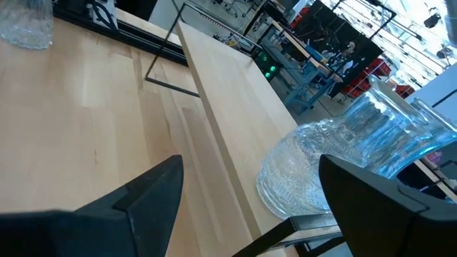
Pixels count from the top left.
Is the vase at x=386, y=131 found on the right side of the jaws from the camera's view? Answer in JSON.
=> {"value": true}
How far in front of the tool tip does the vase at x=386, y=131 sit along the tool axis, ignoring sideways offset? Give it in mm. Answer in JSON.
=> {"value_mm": 60}
